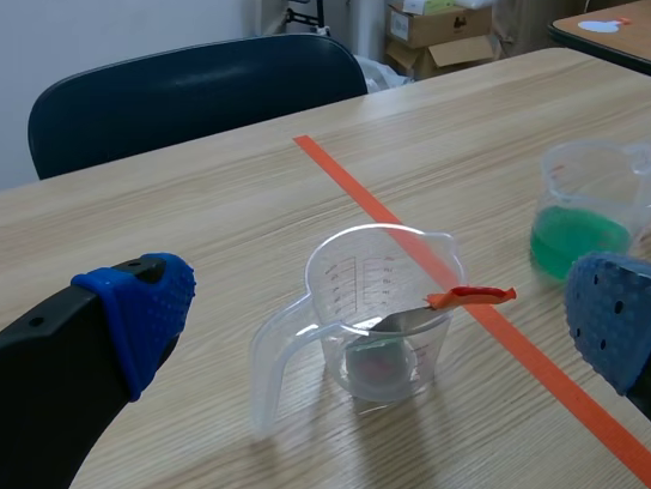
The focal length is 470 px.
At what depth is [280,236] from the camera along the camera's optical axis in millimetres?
439

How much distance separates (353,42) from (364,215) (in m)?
2.331

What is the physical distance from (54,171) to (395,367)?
472 mm

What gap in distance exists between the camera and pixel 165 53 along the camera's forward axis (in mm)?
610

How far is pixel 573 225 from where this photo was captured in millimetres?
353

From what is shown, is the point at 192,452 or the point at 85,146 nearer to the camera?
the point at 192,452

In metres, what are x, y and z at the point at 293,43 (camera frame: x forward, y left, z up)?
(0.661, 0.044, 0.279)

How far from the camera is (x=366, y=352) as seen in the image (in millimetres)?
259

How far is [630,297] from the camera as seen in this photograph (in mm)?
86

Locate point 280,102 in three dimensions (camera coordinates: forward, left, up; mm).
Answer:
(665, 62, 198)

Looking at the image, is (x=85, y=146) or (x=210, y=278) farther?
(x=85, y=146)

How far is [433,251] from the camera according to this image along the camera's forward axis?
0.299 metres

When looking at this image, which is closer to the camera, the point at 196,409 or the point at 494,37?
the point at 196,409

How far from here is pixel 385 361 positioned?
26.3 centimetres

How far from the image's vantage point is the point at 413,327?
245 mm

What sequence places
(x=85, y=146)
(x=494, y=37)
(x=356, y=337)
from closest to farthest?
(x=356, y=337) → (x=85, y=146) → (x=494, y=37)

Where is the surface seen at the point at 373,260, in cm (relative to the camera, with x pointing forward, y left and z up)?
(31.4, -3.2, -1.1)

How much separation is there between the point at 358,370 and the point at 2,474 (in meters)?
0.226

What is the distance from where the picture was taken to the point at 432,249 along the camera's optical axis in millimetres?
299

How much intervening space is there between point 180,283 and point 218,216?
37.0 cm

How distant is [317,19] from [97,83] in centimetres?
186.9

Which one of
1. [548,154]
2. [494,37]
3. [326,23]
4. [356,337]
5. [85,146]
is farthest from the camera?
[326,23]

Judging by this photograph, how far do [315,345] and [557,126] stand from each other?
0.442 metres
